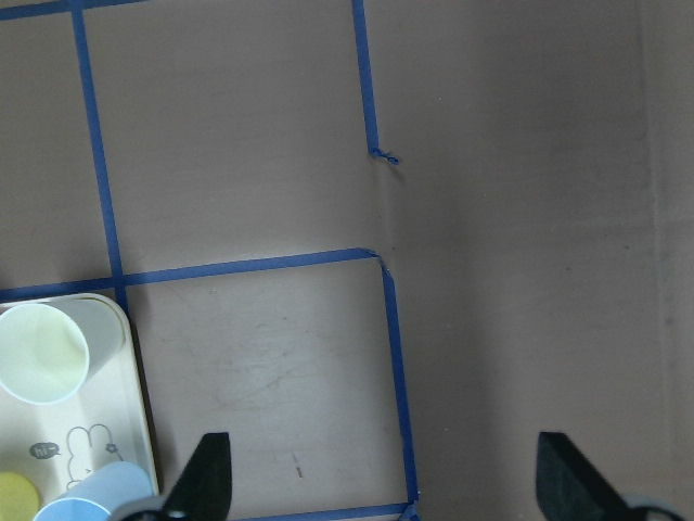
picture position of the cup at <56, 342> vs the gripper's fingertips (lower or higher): higher
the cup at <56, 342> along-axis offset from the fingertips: 290 millimeters
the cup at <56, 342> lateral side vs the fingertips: left
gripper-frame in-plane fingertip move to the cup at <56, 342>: left 281 millimeters and down 48 millimeters
